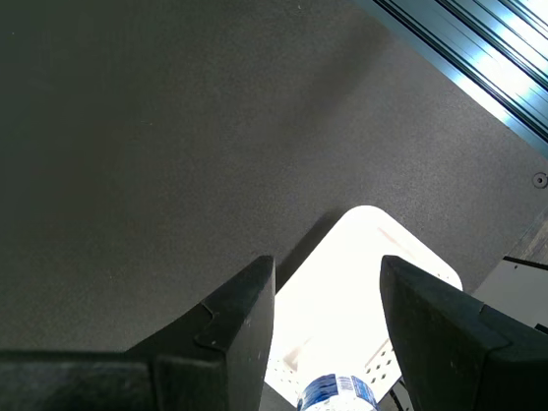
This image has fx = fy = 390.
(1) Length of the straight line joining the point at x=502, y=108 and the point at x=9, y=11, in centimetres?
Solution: 54.8
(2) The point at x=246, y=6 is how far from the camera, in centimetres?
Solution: 41.8
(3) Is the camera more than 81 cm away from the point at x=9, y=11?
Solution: No
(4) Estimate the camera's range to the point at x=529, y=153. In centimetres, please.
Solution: 39.3
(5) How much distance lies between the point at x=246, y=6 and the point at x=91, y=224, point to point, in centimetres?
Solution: 29.0
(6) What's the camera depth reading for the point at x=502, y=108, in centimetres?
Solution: 39.8
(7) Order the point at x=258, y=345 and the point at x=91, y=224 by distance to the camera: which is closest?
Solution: point at x=258, y=345
